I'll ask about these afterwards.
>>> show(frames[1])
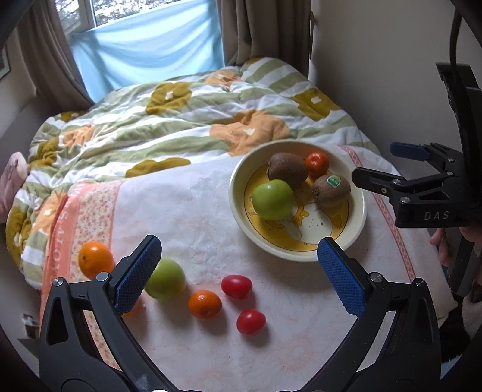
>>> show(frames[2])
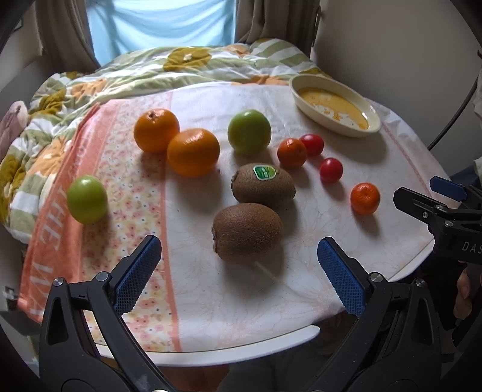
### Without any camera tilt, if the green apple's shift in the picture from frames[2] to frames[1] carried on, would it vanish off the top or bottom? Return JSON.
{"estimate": "bottom"}

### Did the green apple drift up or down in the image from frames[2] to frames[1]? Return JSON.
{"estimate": "down"}

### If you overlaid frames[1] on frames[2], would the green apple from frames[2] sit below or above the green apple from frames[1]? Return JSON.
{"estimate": "above"}

